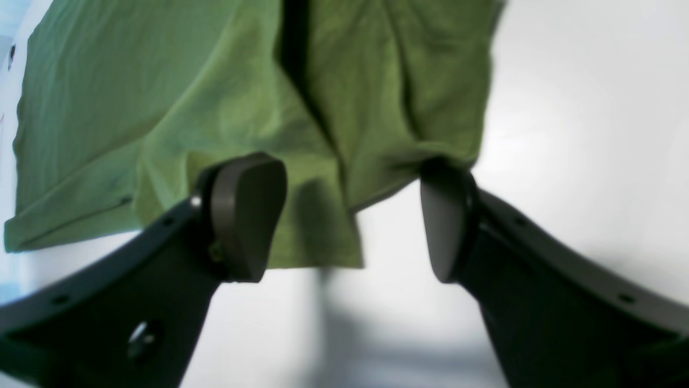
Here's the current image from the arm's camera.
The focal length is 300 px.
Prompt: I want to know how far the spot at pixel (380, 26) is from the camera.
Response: 0.127 m.

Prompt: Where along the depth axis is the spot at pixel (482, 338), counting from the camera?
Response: 0.116 m.

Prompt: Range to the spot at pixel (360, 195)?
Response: 0.131 m.

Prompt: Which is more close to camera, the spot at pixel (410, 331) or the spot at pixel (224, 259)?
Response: The spot at pixel (224, 259).

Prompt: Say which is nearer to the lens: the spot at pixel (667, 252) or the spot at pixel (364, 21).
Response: The spot at pixel (667, 252).

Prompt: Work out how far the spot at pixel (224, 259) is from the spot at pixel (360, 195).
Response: 0.065 m.

